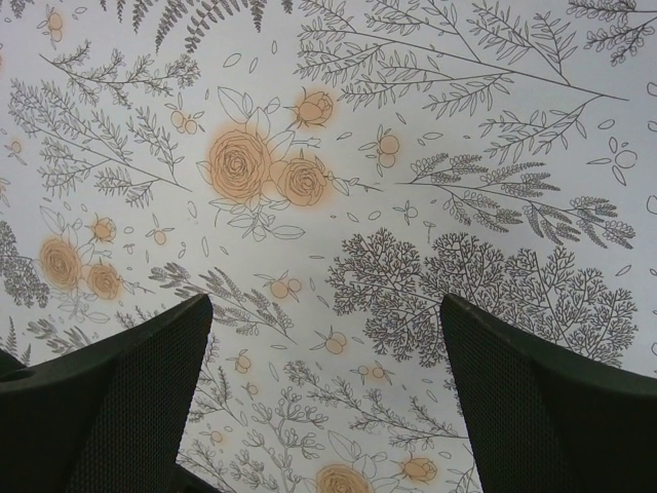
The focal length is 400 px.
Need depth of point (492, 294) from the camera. 208 millimeters
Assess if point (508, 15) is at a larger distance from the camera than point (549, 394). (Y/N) Y
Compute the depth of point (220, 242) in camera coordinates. 252 millimeters
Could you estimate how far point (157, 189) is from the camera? 257 millimeters
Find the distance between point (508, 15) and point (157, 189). 216 millimeters
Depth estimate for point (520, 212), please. 196 millimeters
